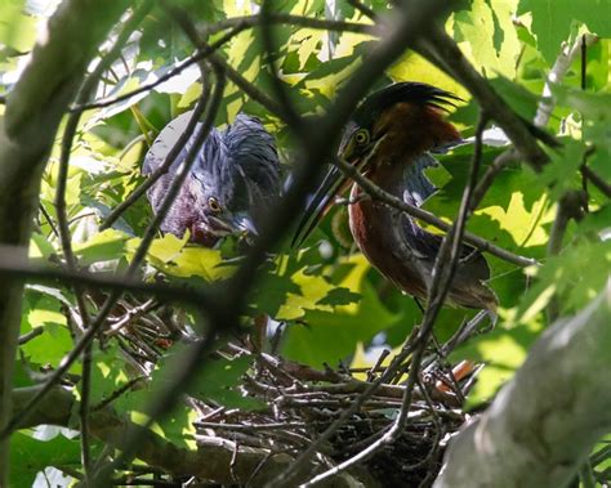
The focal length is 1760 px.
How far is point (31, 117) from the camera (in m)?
0.609
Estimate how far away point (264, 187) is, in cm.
112.1
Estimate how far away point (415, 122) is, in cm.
109.6
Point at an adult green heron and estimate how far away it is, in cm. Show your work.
Pixel: (401, 173)
Opposite edges: (375, 93), (424, 296)
Size in the image = √((424 - 375)² + (296 - 93)²) = 209 px
True size ≈ 12.8 cm
Distance from the camera = focal length × true size / size in the image = 1760 × 12.8 / 209 = 107.8 cm
